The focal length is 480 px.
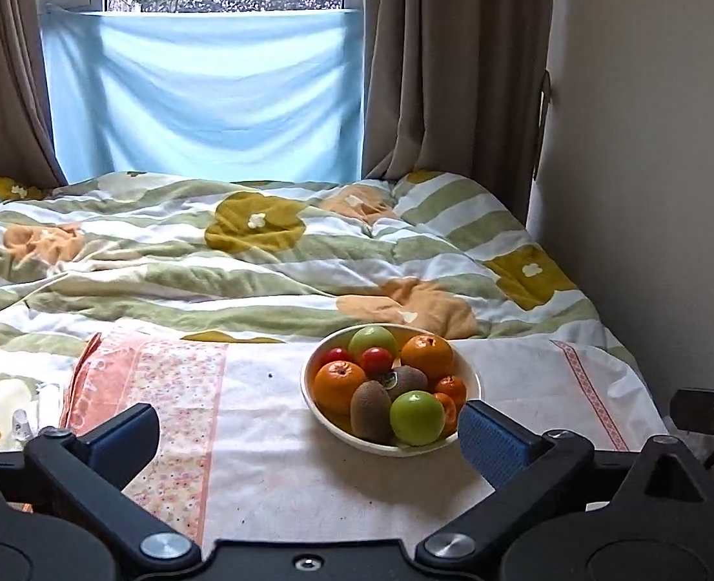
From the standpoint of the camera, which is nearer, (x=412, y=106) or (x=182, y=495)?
(x=182, y=495)

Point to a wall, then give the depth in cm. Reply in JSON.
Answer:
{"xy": [703, 139], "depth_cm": 84.2}

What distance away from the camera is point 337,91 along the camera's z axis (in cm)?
163.0

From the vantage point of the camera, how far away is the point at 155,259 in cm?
107.8

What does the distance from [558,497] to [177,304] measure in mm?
997

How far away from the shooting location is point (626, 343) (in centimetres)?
116.3

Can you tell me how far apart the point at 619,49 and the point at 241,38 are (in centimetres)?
122.1

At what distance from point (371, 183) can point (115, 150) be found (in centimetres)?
96.4

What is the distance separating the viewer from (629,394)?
0.541m

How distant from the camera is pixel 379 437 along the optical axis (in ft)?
1.475

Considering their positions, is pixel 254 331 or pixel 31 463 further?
pixel 254 331

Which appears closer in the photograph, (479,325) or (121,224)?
(479,325)

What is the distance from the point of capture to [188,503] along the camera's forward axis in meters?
0.396

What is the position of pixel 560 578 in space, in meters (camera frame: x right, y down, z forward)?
(0.029, 0.038, 0.052)

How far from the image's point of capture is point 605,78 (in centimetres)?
116.8

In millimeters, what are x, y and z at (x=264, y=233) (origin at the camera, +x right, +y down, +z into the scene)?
(-228, -141, 1171)

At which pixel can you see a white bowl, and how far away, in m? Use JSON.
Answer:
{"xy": [470, 374], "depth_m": 0.543}

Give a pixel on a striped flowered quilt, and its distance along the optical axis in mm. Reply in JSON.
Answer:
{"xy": [217, 262], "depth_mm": 1082}

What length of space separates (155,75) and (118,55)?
0.163 meters

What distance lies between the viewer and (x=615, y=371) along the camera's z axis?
58.2 centimetres
